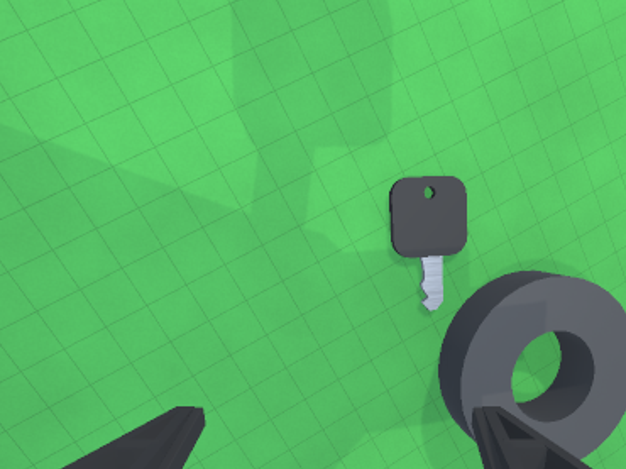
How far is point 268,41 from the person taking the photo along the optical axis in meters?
0.155

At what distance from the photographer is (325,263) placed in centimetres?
15.9

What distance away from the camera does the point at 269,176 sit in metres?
0.156

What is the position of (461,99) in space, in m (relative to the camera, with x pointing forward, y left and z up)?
(0.164, -0.050, 0.044)

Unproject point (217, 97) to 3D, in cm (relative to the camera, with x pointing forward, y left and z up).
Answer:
(15.4, 2.6, 3.8)

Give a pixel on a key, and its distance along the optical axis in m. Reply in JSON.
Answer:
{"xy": [428, 226], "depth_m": 0.160}

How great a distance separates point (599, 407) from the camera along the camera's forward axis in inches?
6.05

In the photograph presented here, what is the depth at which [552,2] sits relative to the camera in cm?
16.7

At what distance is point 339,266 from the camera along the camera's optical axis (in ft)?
0.525

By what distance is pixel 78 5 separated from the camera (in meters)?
0.149

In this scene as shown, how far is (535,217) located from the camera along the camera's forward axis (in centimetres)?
16.8
